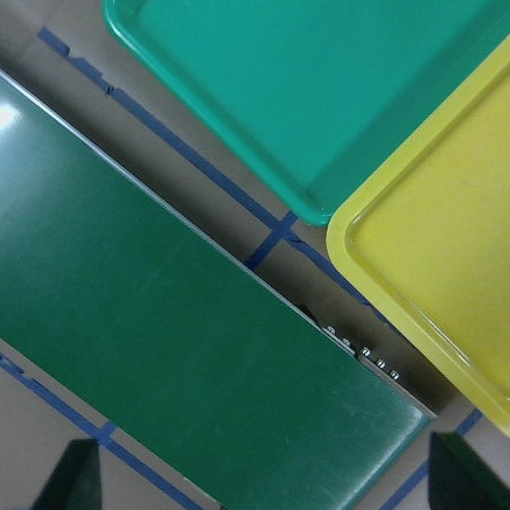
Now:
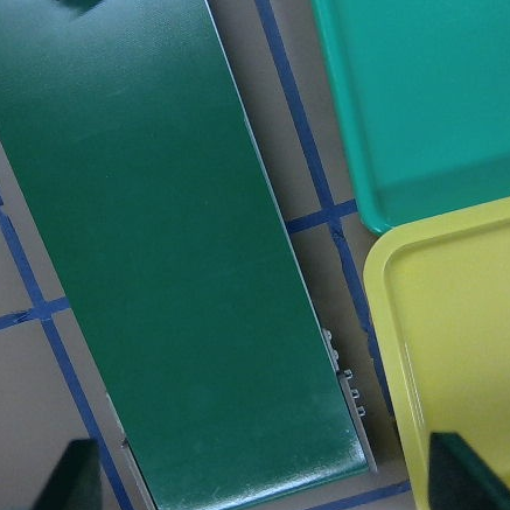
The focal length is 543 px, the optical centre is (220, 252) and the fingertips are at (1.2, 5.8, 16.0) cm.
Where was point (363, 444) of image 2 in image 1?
[413, 402]
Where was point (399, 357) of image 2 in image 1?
[405, 314]
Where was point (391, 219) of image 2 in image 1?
[326, 209]
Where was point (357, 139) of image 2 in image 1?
[262, 163]
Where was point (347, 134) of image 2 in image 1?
[252, 165]
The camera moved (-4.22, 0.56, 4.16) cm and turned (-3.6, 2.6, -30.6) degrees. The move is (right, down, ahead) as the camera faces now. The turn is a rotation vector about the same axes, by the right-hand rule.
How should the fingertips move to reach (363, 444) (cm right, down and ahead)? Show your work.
Match in image 1: (413, 402)
Lens distortion: small
Without the rotation = (413, 402) rotated by (3.6, -2.6, 30.6) degrees = (293, 434)
Parallax in x = 293 − 363 = -70 px
Pixels from centre = 293 − 220 = 73 px
Depth = (focal length × move right − pixels from centre × move ahead) / parallax = (543 × (-4.22) − 73 × 4.16) / (-70) = (-2291.46 − 303.68) / (-70) = -2595.14 / (-70) = 37.1 cm
Right of the camera = (x − centre x) × depth / focal length = (363 − 220) × 37.1 / 543 = 9.8 cm
Down from the camera = (y − centre y) × depth / focal length = (444 − 252) × 37.1 / 543 = 13.1 cm
From the fingertips = (right, down, depth) − fingertips = (9.8, 13.1, 37.1) − (1.2, 5.8, 16.0) = (8.6, 7.3, 21.1) cm
Between the fingers? no
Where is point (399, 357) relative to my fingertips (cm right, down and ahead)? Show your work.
Match in image 1: (405, 314)
Lens distortion: small
Without the rotation = (405, 314) rotated by (3.6, -2.6, 30.6) degrees = (330, 358)
Parallax in x = 330 − 399 = -69 px
Pixels from centre = 330 − 220 = 110 px
Depth = (focal length × move right − pixels from centre × move ahead) / parallax = (543 × (-4.22) − 110 × 4.16) / (-69) = (-2291.46 − 457.6) / (-69) = -2749.06 / (-69) = 39.8 cm
Right of the camera = (x − centre x) × depth / focal length = (399 − 220) × 39.8 / 543 = 13.1 cm
Down from the camera = (y − centre y) × depth / focal length = (357 − 252) × 39.8 / 543 = 7.7 cm
From the fingertips = (right, down, depth) − fingertips = (13.1, 7.7, 39.8) − (1.2, 5.8, 16.0) = (11.9, 1.9, 23.8) cm
Between the fingers? no
